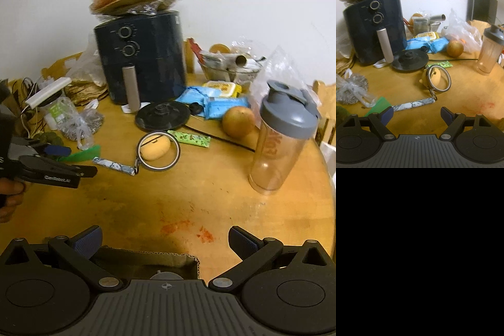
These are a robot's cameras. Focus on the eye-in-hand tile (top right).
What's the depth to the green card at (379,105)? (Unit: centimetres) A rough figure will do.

25 centimetres

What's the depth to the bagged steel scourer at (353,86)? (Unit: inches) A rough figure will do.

10 inches

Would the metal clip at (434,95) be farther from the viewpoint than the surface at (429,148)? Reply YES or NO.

YES

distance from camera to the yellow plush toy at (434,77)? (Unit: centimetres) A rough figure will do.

26 centimetres

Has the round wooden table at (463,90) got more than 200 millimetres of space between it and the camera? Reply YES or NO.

YES

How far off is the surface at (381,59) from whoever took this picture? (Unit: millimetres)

379 millimetres

